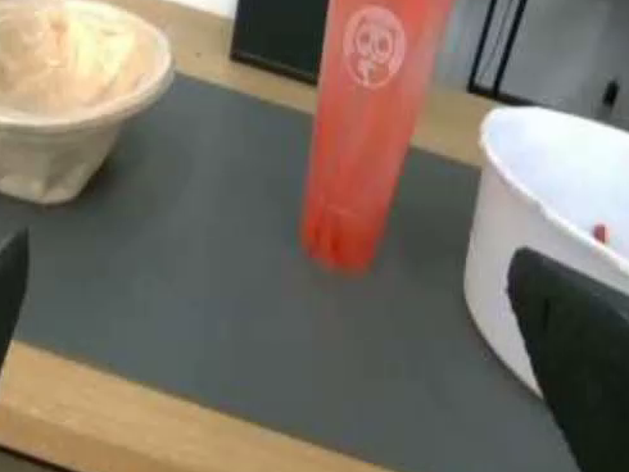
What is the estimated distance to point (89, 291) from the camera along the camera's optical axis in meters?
0.373

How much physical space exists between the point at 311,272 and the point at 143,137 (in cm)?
18.9

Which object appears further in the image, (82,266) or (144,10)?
(144,10)

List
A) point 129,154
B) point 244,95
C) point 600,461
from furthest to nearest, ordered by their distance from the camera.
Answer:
point 244,95 > point 129,154 > point 600,461

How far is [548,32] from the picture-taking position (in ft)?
11.054

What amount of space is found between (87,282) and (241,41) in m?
0.422

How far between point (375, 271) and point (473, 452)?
0.145 meters

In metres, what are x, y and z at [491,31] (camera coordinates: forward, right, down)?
(3.193, 0.830, -0.734)

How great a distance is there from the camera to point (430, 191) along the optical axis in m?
0.625

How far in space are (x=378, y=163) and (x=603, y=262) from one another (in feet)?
0.463

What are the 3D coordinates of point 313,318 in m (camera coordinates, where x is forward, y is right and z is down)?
(0.419, -0.001, 0.041)

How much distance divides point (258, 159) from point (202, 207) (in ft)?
0.329

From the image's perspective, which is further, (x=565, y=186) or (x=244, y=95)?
(x=244, y=95)

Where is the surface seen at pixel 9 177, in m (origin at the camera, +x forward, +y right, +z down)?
(0.400, -0.206, -0.030)

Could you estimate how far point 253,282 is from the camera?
43.0 centimetres

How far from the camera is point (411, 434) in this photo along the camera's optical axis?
0.364m

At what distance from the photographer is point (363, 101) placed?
0.413 metres

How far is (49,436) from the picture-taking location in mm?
297

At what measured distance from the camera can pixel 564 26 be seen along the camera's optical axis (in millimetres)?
3353

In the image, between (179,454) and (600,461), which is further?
(179,454)

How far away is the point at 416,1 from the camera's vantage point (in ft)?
1.272

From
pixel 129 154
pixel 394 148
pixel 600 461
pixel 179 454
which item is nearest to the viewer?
pixel 600 461

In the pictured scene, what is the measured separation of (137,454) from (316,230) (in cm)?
20.5
